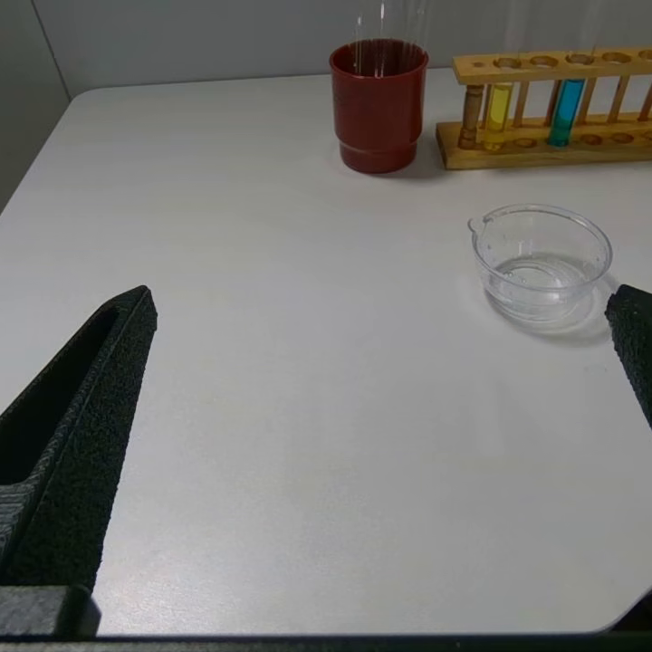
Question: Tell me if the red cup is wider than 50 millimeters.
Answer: yes

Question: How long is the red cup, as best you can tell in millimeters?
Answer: 113

